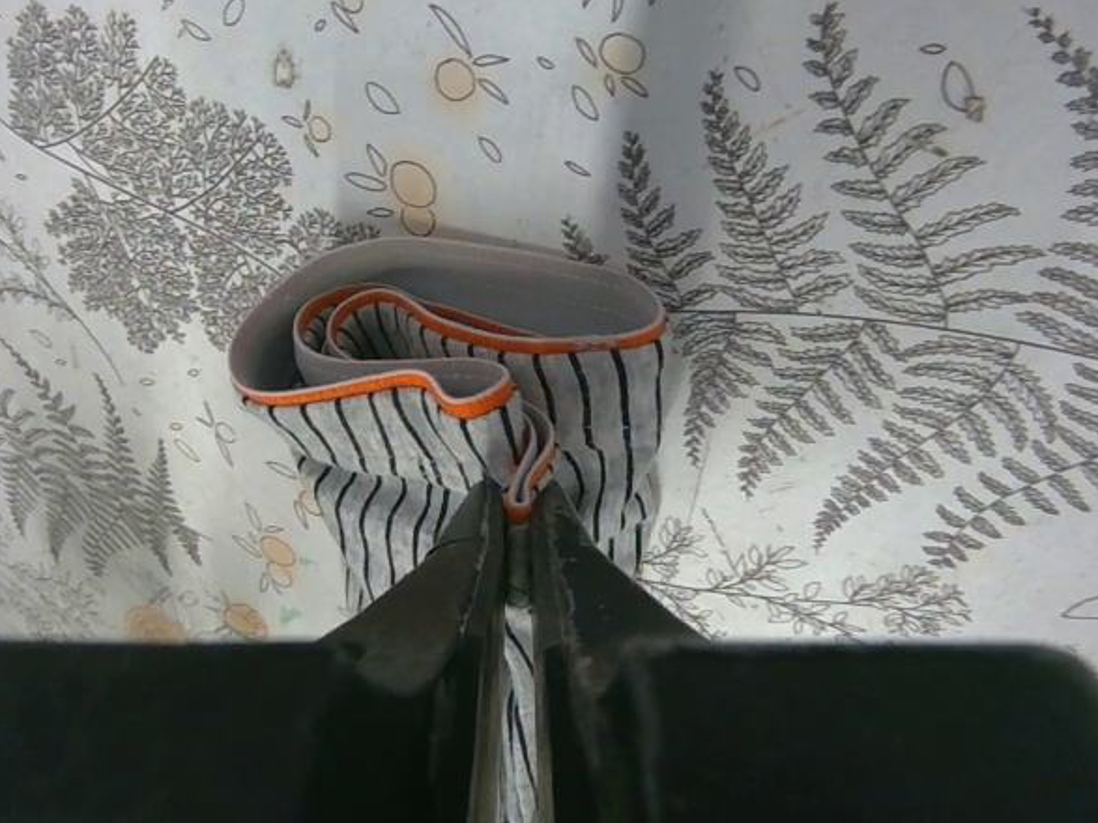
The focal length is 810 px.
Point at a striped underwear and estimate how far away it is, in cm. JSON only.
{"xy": [447, 365], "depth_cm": 13.4}
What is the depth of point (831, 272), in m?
0.14
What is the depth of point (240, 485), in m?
0.24
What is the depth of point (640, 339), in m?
0.14
